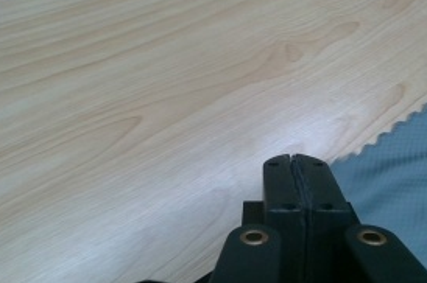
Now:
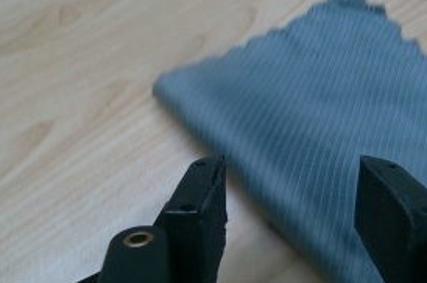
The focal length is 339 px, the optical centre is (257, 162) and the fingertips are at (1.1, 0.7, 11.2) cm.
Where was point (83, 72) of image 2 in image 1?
[317, 105]
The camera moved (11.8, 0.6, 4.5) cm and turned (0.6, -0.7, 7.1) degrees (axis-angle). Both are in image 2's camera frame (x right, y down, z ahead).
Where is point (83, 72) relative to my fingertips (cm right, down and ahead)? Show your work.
Match in image 1: (317, 105)
Lens distortion: small
With the camera's turn undone = (317, 105) rotated by (-0.6, 0.7, -7.1) degrees = (314, 101)
Shift in x = 314 - 83 = 231 px
Pixels from centre = 314 - 257 = 57 px
Depth = (focal length * move right - pixels from centre * move ahead) / shift = (339 * 11.8 - 57 * 4.5) / 231 = (4000.2 - 256.5) / 231 = 3743.7 / 231 = 16.2 cm
Right of the camera = (x - centre x) * depth / focal length = (83 - 257) * 16.2 / 339 = -8.3 cm
Down from the camera = (y - centre y) * depth / focal length = (72 - 162) * 16.2 / 339 = -4.3 cm
From the fingertips = (right, down, depth) - fingertips = (-8.3, -4.3, 16.2) - (1.1, 0.7, 11.2) = (-9.4, -5.0, 5.0) cm
Would closing now pinch that exact spot? no
